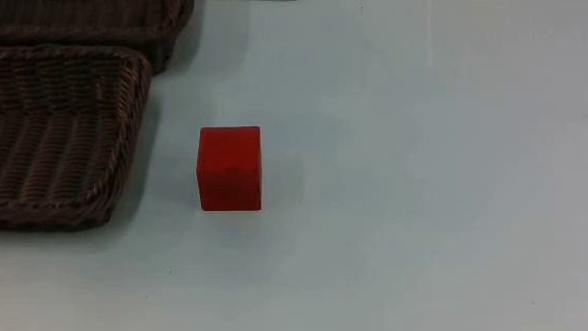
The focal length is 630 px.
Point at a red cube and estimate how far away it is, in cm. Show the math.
Position in the image: (230, 168)
Endpoints: (228, 127), (228, 210)
Apparent span = 210 - 127 = 83 px
Real span ~ 6.6 cm
Distance from the camera = focal length * real span / apparent span = 630 * 6.6 / 83 = 50.1 cm
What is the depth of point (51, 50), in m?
0.560
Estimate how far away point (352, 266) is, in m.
0.479
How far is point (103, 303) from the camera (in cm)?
46.6
